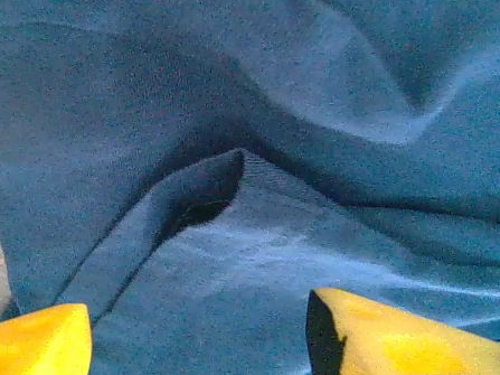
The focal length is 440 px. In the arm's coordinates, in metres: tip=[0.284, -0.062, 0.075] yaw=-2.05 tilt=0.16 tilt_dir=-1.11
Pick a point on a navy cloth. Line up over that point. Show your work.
Navy cloth: at (210, 134)
Spot straight below the gripper: (185, 224)
Offset right in the image ≈ 0.009 m
Offset up in the image ≈ 0.023 m
Image right, in the arm's axes = (cos(yaw), sin(yaw)) = (cos(-2.05), sin(-2.05)) = (-0.461, -0.887)
Image up, in the arm's axes = (-sin(yaw), cos(yaw)) = (0.887, -0.461)
Move = offset right × image right + offset up × image up = 0.009 × (-0.461, -0.887) + 0.023 × (0.887, -0.461) = (0.016, -0.019) m
Target = tip + move = (0.284, -0.062) + (0.016, -0.019) = (0.300, -0.081) m
Distance to move = √(0.016² + (-0.019)²) = 0.025 m
Lined up to begin with (within 0.02 m)? 0.025 ≥ 0.02, so no
